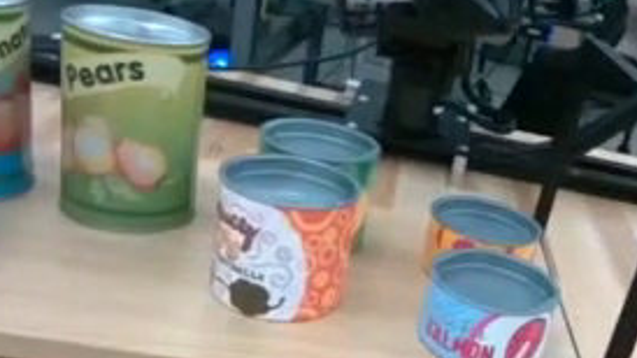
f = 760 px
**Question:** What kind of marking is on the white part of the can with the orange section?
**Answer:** It has thin, pale swirling lines along with some dark lettering.

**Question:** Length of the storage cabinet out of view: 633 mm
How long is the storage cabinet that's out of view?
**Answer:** The storage cabinet is 633 mm long.

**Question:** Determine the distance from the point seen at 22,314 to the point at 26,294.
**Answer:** roughly 0.017m

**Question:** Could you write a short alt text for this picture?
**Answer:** Several colourful toy-like food cans stand on a light wooden surface with dark equipment behind them.

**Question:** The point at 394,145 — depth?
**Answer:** roughly 0.722m

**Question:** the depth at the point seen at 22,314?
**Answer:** roughly 0.327m

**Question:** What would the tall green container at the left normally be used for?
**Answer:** It looks like a food can, which is normally used to store preserved fruit.

